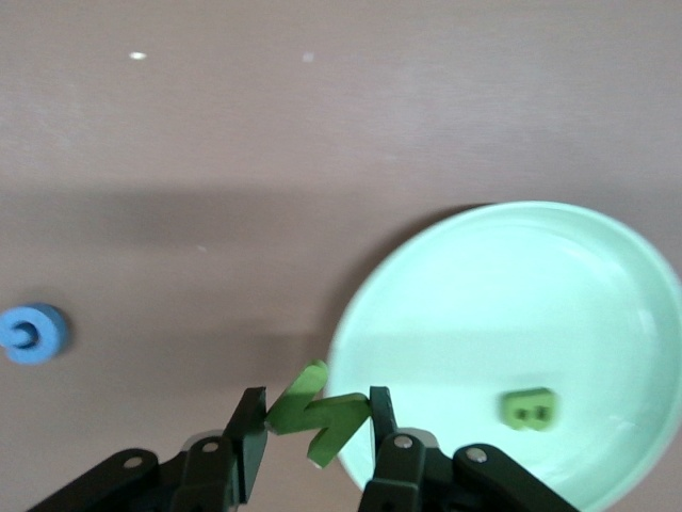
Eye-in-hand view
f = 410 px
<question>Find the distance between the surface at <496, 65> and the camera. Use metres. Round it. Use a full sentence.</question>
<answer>The z-distance from the camera to the surface at <496, 65> is 0.21m.</answer>
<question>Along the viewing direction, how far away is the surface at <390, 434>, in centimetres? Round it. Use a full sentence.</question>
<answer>Along the camera's viewing axis, the surface at <390, 434> is 12cm out.</answer>
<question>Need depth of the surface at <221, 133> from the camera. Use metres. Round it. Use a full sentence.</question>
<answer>The range from the camera to the surface at <221, 133> is 0.21m.</answer>
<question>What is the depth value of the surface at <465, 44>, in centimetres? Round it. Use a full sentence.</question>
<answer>The camera sees the surface at <465, 44> at a depth of 21cm.</answer>
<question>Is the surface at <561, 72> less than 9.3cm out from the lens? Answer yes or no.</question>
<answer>No.</answer>
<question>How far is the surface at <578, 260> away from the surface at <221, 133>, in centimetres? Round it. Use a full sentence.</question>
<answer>The surface at <578, 260> and the surface at <221, 133> are 20cm apart.</answer>
